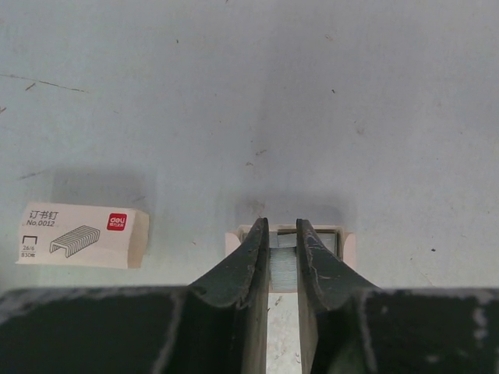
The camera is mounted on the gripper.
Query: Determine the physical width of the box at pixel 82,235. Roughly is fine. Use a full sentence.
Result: The box at pixel 82,235 measures 3 cm across.
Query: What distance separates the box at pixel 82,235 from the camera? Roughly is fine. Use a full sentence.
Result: Along the camera's viewing axis, the box at pixel 82,235 is 16 cm out.
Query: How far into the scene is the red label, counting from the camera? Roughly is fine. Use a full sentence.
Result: By my estimate, the red label is 16 cm from the camera.
